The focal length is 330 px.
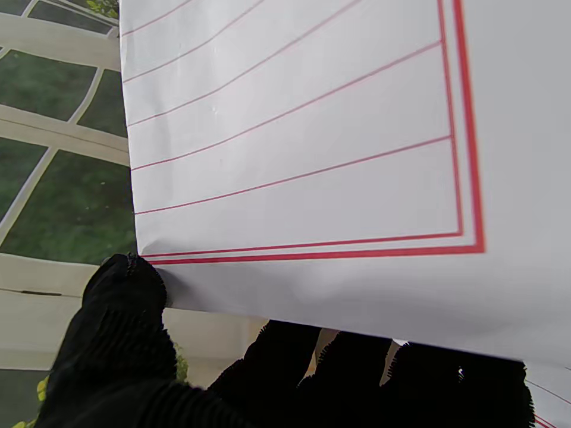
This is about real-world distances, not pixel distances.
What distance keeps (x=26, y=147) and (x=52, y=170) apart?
0.060 meters

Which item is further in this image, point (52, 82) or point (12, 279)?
point (52, 82)

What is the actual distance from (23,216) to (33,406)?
0.239 m

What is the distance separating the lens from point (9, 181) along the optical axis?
1.499 feet

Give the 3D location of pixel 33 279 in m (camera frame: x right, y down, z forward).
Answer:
(-0.299, 0.078, 0.389)

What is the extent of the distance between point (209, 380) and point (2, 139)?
467 mm

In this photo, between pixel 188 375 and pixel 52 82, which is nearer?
pixel 188 375

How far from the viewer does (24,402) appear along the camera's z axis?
31.6 centimetres

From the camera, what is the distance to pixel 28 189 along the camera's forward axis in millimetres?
459

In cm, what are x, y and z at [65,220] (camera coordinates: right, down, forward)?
(-29.9, 1.0, 44.8)

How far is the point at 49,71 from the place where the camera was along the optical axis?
0.632 meters

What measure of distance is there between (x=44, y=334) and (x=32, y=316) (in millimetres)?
27

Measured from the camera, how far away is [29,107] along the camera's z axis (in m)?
0.556

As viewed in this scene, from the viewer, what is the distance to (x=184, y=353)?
40.2 centimetres

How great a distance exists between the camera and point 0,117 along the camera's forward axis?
0.522m

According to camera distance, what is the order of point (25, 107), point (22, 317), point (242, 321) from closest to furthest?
point (22, 317), point (242, 321), point (25, 107)

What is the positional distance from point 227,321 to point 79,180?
30.6cm

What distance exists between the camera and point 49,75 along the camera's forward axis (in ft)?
2.050

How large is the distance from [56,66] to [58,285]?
1.567ft

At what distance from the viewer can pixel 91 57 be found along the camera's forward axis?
703 millimetres

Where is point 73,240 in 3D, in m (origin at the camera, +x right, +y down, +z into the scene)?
(-0.280, 0.035, 0.435)

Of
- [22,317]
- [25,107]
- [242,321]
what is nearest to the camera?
[22,317]

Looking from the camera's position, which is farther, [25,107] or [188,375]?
[25,107]
